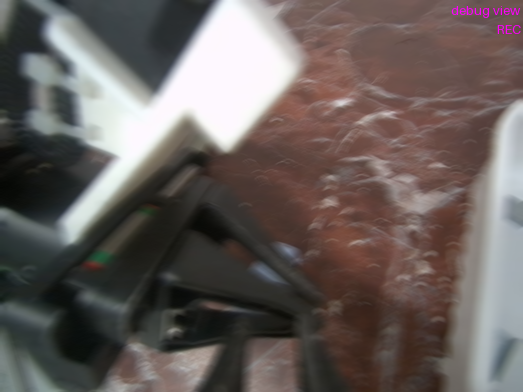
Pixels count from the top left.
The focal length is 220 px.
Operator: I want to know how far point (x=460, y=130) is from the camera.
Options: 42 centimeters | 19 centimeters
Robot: 19 centimeters
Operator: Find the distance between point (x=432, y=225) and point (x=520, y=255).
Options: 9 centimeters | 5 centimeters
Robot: 5 centimeters
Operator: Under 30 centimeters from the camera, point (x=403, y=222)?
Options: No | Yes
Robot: Yes
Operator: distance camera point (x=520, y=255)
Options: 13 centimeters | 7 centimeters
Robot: 13 centimeters
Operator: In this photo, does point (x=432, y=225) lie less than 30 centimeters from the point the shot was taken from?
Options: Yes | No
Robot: Yes
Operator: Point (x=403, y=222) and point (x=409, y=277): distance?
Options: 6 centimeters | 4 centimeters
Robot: 4 centimeters
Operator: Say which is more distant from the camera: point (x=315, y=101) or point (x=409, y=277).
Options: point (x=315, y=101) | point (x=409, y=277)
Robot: point (x=315, y=101)
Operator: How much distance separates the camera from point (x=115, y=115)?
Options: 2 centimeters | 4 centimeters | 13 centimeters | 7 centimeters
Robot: 7 centimeters
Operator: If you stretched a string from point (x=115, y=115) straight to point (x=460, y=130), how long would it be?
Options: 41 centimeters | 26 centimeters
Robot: 26 centimeters
